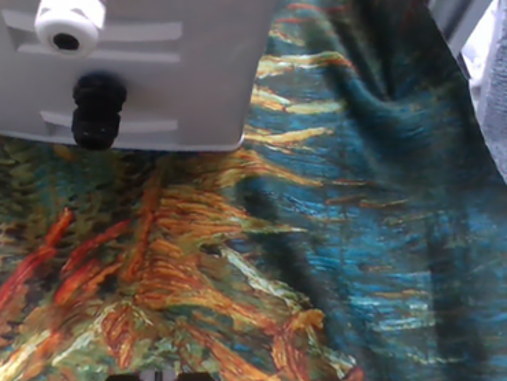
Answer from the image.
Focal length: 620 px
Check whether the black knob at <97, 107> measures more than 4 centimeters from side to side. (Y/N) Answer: N.
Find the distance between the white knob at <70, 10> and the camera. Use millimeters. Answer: It's roughly 243 millimeters from the lens.
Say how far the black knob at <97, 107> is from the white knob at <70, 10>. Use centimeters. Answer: Around 8.8 centimeters.
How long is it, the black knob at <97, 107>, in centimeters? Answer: Roughly 4.1 centimeters at its longest.
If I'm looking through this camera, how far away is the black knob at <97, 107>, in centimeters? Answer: 32.8 centimeters from the camera.
